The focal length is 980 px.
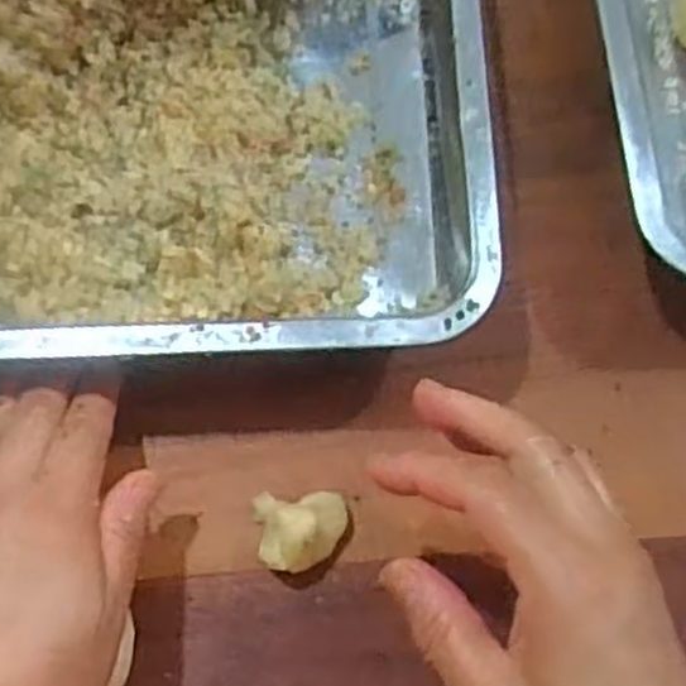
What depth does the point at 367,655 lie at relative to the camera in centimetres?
38.8

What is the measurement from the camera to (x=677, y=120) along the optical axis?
470mm

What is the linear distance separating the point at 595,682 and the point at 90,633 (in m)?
0.167

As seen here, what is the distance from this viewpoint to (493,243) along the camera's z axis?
393 millimetres

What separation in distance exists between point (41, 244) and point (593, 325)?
0.248 metres

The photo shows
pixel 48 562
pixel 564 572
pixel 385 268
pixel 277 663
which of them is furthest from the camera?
pixel 385 268

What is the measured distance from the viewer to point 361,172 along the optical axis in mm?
452

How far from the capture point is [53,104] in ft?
1.481

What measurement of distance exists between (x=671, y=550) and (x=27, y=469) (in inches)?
10.33

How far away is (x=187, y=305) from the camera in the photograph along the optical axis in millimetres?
419

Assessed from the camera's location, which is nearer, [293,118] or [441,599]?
[441,599]

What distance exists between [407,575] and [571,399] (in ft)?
0.466

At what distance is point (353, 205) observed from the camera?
1.462 feet

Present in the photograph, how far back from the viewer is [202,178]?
0.437m

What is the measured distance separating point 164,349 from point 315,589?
116 millimetres

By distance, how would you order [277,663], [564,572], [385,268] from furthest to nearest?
[385,268], [277,663], [564,572]

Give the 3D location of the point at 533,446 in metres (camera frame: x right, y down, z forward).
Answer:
(0.065, 0.035, 0.328)

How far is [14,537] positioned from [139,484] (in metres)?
0.050

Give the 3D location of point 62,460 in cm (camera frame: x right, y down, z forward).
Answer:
(-10.5, 4.4, 36.8)

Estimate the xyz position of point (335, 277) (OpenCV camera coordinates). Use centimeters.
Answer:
(-0.3, -2.9, 42.8)

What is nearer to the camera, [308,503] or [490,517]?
[490,517]

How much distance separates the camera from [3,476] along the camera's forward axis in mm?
364

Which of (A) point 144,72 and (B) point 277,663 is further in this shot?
(A) point 144,72
